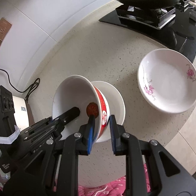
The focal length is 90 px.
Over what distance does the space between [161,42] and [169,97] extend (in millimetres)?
171

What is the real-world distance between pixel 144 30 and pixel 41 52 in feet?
1.513

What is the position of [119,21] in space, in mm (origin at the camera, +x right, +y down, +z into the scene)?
(86, -311, 276)

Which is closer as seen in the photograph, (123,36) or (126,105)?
(126,105)

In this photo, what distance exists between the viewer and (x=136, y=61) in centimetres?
21.4

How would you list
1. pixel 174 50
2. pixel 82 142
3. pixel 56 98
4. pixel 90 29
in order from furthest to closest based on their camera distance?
pixel 90 29, pixel 174 50, pixel 56 98, pixel 82 142

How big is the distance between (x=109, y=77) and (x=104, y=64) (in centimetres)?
4.9

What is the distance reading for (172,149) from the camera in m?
0.126

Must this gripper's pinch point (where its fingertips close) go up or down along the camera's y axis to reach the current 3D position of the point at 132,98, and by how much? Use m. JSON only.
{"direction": "up", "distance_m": 0.032}

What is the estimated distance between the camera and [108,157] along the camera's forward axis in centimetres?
18.6

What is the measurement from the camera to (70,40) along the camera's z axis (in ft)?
1.233

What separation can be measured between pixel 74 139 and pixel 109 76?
19.4cm

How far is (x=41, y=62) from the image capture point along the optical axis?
391 millimetres

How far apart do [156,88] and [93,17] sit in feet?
1.541

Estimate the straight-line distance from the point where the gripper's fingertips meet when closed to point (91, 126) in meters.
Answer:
0.040

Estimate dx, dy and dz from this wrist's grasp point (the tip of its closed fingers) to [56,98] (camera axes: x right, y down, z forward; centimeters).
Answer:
(-7.2, -3.3, 0.7)

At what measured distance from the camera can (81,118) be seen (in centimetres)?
15.3

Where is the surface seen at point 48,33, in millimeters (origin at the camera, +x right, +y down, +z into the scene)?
(-238, -302, 317)

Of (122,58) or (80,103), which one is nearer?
(80,103)

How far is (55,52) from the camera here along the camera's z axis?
1.307 ft

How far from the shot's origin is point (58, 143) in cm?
6.7

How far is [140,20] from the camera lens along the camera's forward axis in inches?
8.48

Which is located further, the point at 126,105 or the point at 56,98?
the point at 126,105

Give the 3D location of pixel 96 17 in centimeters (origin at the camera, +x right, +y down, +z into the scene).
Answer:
(-1.2, -42.7, 35.6)

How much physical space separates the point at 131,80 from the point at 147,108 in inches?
3.03

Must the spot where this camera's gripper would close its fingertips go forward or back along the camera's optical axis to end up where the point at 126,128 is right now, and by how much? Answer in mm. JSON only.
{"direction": "forward", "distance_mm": 57}

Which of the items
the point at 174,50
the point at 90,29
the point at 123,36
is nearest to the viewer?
the point at 174,50
